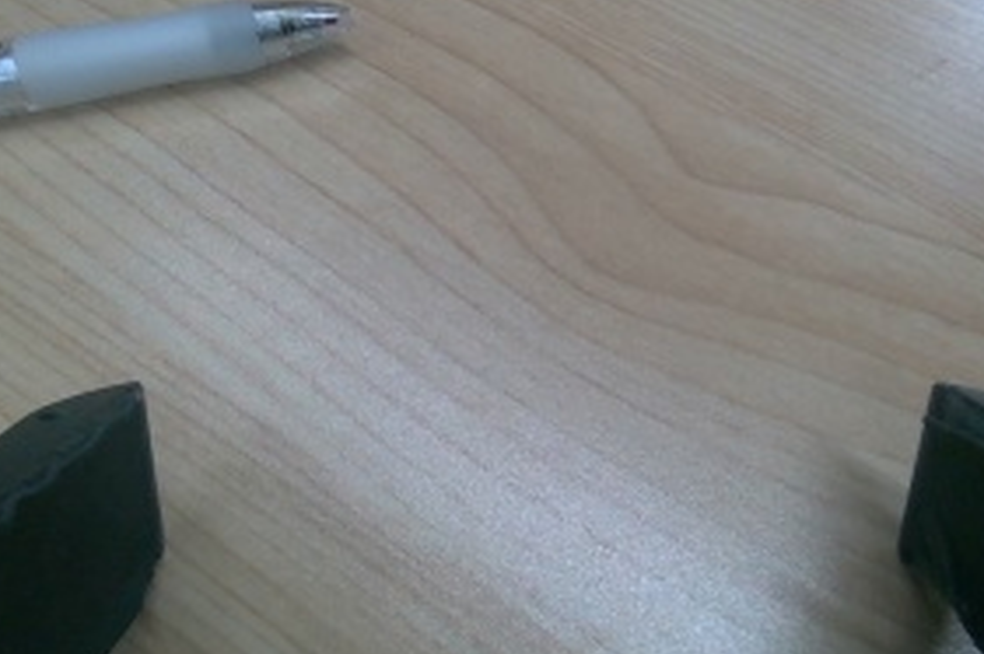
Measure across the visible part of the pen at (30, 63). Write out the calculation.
Actual size ~ 1.1 cm
Edges: (27, 37), (38, 110)
Size in the image = sqrt((38 - 27)**2 + (110 - 37)**2) = 74 px
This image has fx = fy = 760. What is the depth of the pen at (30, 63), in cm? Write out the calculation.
Distance from the camera = focal length * actual size / size in the image = 760 * 1.1 / 74 = 11.3 cm
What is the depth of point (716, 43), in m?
0.14
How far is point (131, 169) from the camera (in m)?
0.12
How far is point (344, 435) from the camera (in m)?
0.10
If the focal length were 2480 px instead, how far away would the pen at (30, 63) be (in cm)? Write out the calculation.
Distance from the camera = focal length * actual size / size in the image = 2480 * 1.1 / 74 = 36.9 cm
